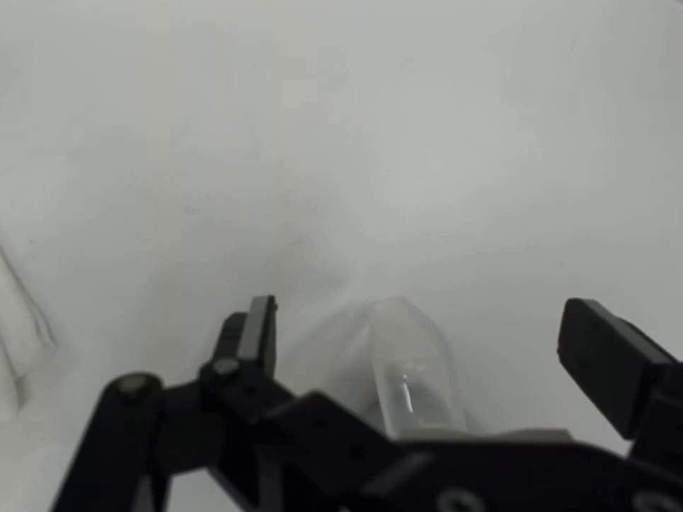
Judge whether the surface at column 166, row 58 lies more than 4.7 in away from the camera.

Yes.

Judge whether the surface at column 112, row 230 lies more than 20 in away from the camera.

No.

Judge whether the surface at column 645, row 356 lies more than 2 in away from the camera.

Yes.

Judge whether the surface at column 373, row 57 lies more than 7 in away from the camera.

Yes.

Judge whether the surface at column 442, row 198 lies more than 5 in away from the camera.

Yes.

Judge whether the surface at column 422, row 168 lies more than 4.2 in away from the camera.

Yes.

